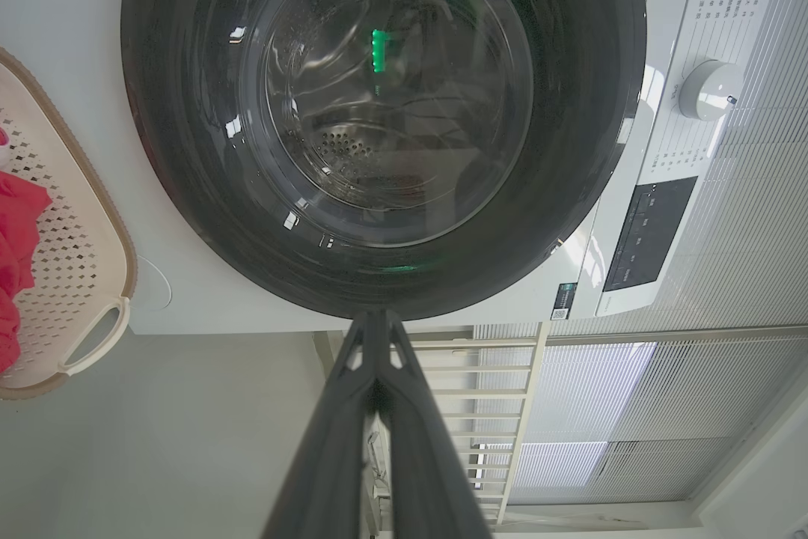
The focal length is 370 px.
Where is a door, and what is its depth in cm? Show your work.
Pixel: (197, 186)
Opposite edges: (151, 160), (616, 160)
Span in pixels = 616 - 151 = 465 px
True span ≈ 45.8 cm
Depth = focal length × true span / span in pixels = 370 × 45.8 / 465 = 36.4 cm
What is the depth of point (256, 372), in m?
1.067
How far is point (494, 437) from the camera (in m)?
1.701
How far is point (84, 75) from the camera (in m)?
0.360
